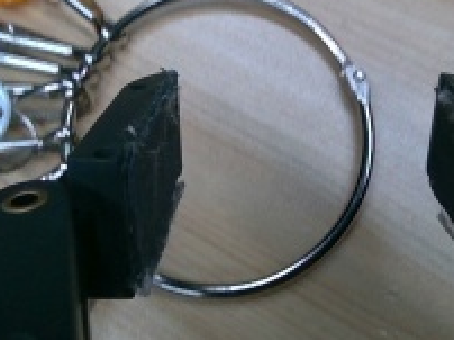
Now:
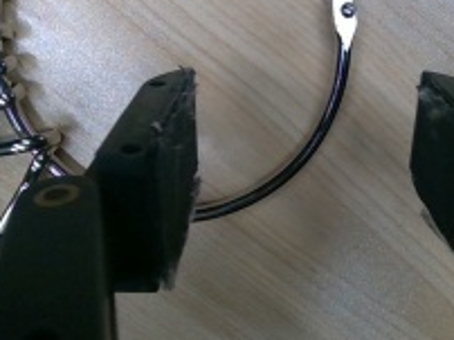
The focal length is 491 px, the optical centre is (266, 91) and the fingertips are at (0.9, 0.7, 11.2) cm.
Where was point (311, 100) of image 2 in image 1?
[346, 159]
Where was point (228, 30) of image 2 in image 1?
[264, 114]
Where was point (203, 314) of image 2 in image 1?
out of view
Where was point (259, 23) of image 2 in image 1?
[289, 104]
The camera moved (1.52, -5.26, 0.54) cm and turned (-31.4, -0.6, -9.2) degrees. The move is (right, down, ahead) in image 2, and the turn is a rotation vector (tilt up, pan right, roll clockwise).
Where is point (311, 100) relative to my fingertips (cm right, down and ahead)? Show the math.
Same point in image 1: (346, 159)
Lens distortion: small
With the camera's turn undone = (346, 159) rotated by (31.4, 0.6, 9.2) degrees = (368, -107)
Disparity in y = -107 - 100 = -207 px
Pixels from centre = -107 - 91 = -198 px
Depth = (focal length * move down - pixels from centre * move ahead) / disparity = (491 * (-5.26) - (-198) * 0.54) / (-207) = (-2582.66 - (-106.92)) / (-207) = -2475.74 / (-207) = 12.0 cm
Right of the camera = (x - centre x) * depth / focal length = (311 - 266) * 12.0 / 491 = 1.1 cm
Down from the camera = (y - centre y) * depth / focal length = (100 - 91) * 12.0 / 491 = 0.2 cm
From the fingertips = (right, down, depth) - fingertips = (1.1, 0.2, 12.0) - (0.9, 0.7, 11.2) = (0.2, -0.5, 0.8) cm
Between the fingers? maybe
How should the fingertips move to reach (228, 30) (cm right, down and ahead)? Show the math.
Same point in image 1: (264, 114)
Lens distortion: small
With the camera's turn undone = (264, 114) rotated by (31.4, 0.6, 9.2) degrees = (289, -177)
Disparity in y = -177 - 30 = -207 px
Pixels from centre = -177 - 91 = -268 px
Depth = (focal length * move down - pixels from centre * move ahead) / disparity = (491 * (-5.26) - (-268) * 0.54) / (-207) = (-2582.66 - (-144.72)) / (-207) = -2437.94 / (-207) = 11.8 cm
Right of the camera = (x - centre x) * depth / focal length = (228 - 266) * 11.8 / 491 = -0.9 cm
Down from the camera = (y - centre y) * depth / focal length = (30 - 91) * 11.8 / 491 = -1.5 cm
From the fingertips = (right, down, depth) - fingertips = (-0.9, -1.5, 11.8) - (0.9, 0.7, 11.2) = (-1.8, -2.2, 0.6) cm
Between the fingers? no
